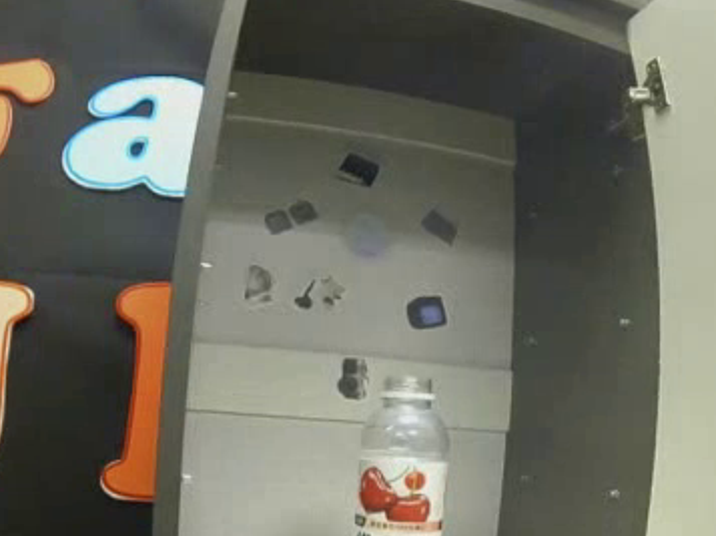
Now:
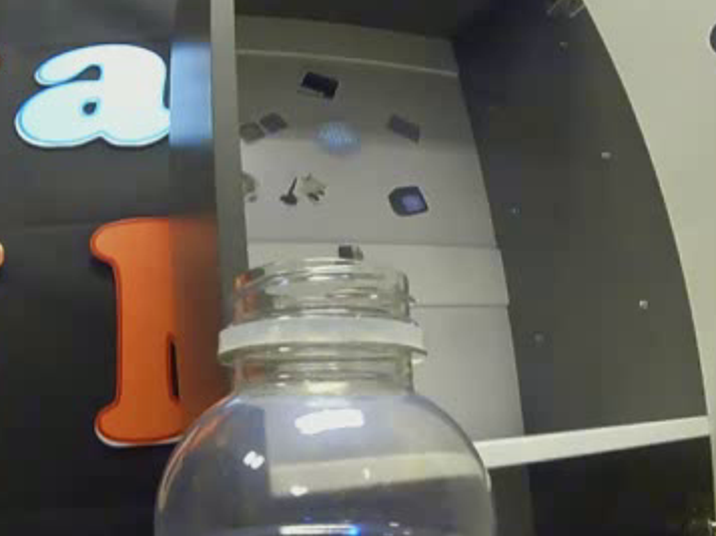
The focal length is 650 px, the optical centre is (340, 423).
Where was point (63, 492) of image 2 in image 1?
[68, 528]
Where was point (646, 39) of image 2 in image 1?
[691, 214]
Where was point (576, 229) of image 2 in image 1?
[578, 385]
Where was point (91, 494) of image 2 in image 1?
[94, 534]
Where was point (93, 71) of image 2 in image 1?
[146, 106]
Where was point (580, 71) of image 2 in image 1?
[625, 214]
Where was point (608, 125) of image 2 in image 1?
[635, 288]
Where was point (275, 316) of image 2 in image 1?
moved
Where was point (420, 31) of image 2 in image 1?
[484, 109]
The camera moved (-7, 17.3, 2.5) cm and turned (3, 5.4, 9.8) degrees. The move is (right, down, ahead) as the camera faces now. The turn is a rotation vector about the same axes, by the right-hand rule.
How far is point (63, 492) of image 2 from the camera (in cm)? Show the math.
Same point in image 1: (68, 528)
Lens distortion: too large to triangulate
Estimated depth: about 70.4 cm
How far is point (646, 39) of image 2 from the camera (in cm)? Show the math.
Same point in image 1: (691, 214)
Lens distortion: too large to triangulate
Estimated depth: about 41.2 cm
